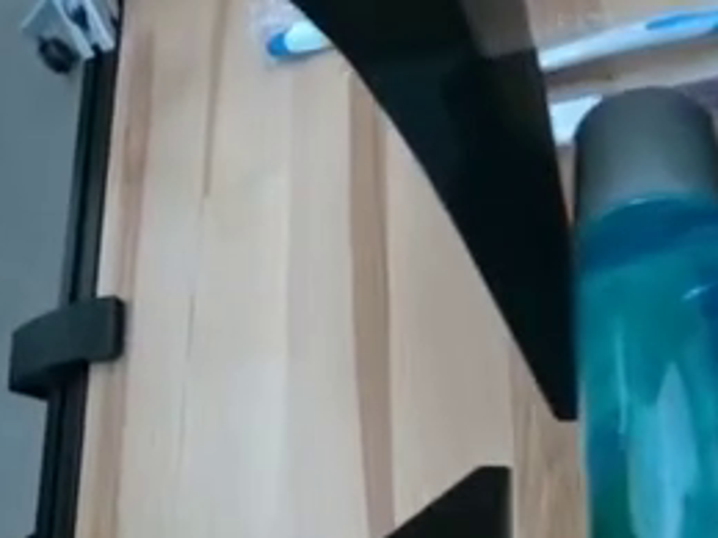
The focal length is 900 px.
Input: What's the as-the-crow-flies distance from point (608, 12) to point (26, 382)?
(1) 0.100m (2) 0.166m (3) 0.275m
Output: (3)
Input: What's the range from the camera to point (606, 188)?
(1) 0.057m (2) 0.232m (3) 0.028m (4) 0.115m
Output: (4)
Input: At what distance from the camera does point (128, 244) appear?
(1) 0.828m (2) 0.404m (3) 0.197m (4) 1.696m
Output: (2)
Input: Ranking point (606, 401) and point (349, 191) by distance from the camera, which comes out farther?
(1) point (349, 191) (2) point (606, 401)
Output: (1)
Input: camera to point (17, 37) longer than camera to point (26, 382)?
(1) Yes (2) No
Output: (1)
